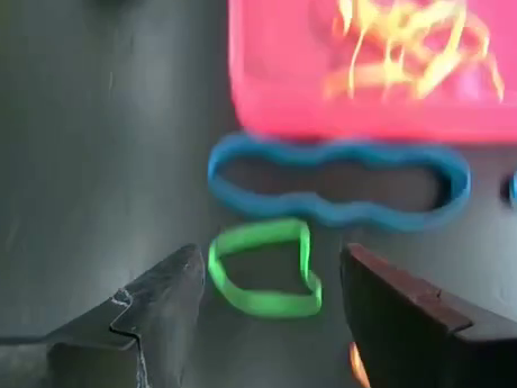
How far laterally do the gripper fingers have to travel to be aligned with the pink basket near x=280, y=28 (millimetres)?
right by 15 millimetres
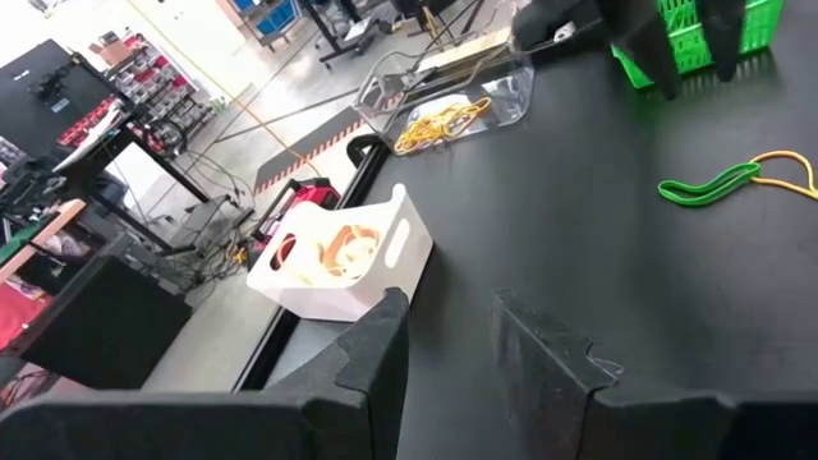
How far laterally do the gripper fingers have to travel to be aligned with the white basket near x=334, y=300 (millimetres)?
left by 92 millimetres
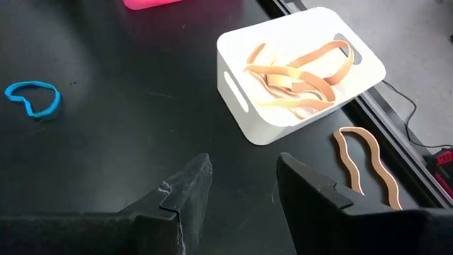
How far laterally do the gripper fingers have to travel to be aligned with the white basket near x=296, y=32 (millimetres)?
right by 93 millimetres
